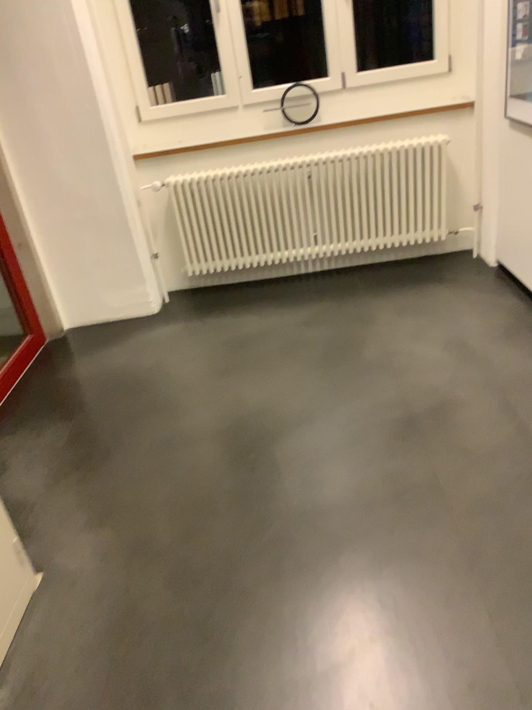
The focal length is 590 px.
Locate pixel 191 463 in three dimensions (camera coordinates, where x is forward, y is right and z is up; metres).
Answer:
(2.23, -0.28, -0.44)

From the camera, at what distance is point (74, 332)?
348cm

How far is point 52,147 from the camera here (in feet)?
10.1

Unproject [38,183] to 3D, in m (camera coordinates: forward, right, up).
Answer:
(3.15, -1.21, 0.88)

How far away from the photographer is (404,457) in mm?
2078

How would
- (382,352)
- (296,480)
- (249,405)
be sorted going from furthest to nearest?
1. (382,352)
2. (249,405)
3. (296,480)

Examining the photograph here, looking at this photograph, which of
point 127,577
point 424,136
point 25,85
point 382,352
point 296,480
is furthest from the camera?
point 424,136

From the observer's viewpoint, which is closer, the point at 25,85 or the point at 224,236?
the point at 25,85

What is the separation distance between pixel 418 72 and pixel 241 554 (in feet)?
9.73

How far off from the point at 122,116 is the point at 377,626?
303 centimetres

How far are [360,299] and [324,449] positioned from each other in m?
1.35

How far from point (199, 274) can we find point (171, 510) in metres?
2.04

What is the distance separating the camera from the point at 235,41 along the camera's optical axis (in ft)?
11.0

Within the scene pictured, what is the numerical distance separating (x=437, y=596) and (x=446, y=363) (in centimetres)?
123

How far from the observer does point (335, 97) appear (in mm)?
3432

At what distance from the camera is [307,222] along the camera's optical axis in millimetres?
3553

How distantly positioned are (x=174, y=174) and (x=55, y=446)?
5.83 feet

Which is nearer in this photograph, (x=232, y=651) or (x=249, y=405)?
(x=232, y=651)

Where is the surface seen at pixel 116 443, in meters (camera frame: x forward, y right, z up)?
(2.41, -0.61, -0.40)

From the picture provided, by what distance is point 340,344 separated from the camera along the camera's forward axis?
9.47 feet

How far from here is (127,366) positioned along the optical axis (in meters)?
3.01

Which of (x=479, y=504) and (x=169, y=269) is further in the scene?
(x=169, y=269)

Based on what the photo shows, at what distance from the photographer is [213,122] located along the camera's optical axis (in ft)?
11.6
